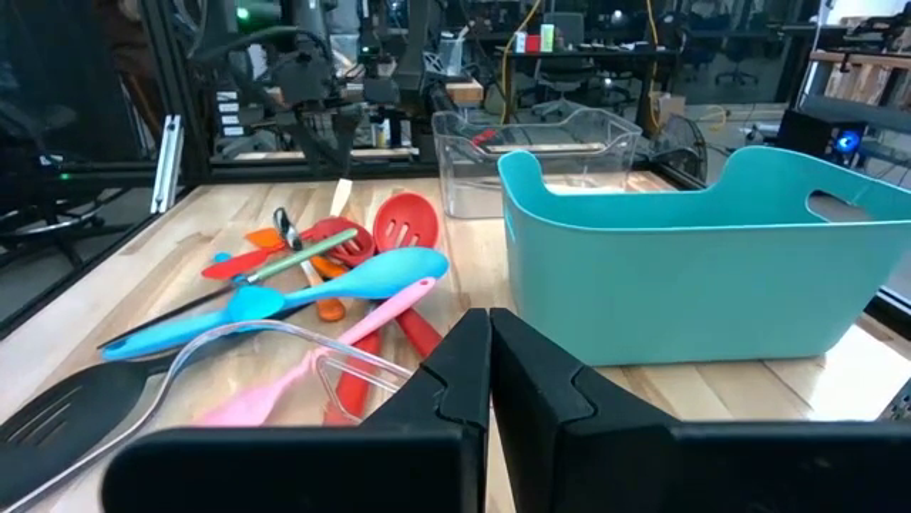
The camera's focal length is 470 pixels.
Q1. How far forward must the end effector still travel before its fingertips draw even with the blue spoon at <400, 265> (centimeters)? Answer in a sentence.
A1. Along the gripper's pointing direction, the blue spoon at <400, 265> lies ahead of the fingertips by 27 cm.

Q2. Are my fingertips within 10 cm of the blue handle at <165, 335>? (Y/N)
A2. N.

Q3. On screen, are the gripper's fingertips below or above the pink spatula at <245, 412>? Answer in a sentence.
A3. The gripper's fingertips appear above the pink spatula at <245, 412> in the picture.

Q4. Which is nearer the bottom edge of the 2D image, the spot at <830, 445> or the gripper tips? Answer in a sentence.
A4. The spot at <830, 445> is closer to the bottom edge than the gripper tips.

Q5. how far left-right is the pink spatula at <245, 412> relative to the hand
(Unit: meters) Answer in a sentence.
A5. The side-to-side move that centers the gripper on the pink spatula at <245, 412> is 0.14 m to the left.

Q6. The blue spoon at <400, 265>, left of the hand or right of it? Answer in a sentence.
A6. The side of the gripper that the blue spoon at <400, 265> is on is the left.

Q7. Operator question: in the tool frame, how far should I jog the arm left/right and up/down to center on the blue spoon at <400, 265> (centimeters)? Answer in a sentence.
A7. Aligning the claw with the blue spoon at <400, 265> in the gripper frame takes 6 cm to the left and 9 cm down.

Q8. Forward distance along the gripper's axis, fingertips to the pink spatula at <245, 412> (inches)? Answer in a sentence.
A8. Moving straight along its axis, the tool tip reaches the level of the pink spatula at <245, 412> after 6 in.

